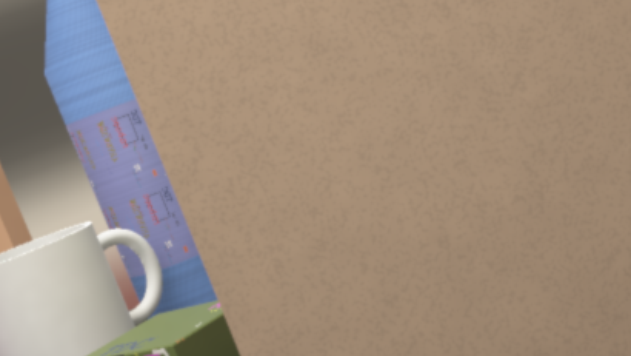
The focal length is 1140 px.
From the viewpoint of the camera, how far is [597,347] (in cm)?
37.4

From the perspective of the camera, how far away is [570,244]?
1.217 ft

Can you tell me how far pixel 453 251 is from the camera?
1.211 ft

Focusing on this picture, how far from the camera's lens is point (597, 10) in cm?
36.5

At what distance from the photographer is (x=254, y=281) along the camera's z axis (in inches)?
14.45

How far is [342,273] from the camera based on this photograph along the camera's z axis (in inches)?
14.49

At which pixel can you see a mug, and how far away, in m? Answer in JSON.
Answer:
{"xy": [51, 310], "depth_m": 0.665}

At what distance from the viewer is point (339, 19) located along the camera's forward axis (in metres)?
0.36

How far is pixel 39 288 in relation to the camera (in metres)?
0.66
